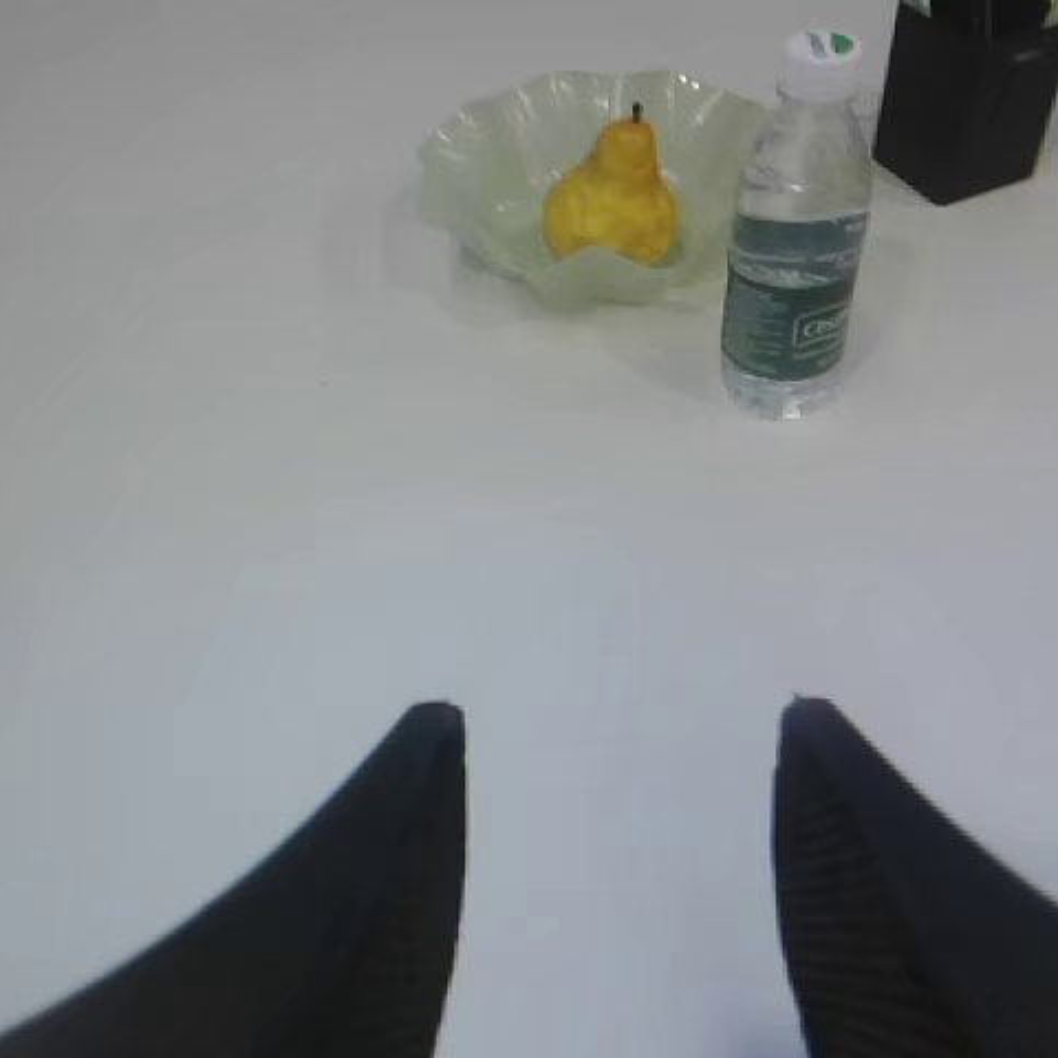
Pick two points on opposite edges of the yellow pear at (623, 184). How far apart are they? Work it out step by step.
Real span ≈ 5.8 cm
Endpoints: (558, 184), (664, 184)
Apparent span = 664 - 558 = 106 px
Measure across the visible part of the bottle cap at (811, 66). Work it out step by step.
Real span ≈ 2.8 cm
Endpoints: (783, 66), (856, 66)
Apparent span = 856 - 783 = 73 px
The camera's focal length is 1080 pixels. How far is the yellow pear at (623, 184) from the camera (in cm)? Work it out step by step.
Depth = focal length × real span / apparent span = 1080 × 5.8 / 106 = 59.1 cm
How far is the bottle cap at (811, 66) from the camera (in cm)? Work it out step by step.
Depth = focal length × real span / apparent span = 1080 × 2.8 / 73 = 41.4 cm
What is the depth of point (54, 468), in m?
0.543
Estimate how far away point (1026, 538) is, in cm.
48.3
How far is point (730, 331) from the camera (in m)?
0.522
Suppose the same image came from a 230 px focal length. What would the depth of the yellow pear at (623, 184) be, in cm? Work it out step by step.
Depth = focal length × real span / apparent span = 230 × 5.8 / 106 = 12.6 cm
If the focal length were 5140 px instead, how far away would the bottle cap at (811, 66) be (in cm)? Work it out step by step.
Depth = focal length × real span / apparent span = 5140 × 2.8 / 73 = 197.2 cm
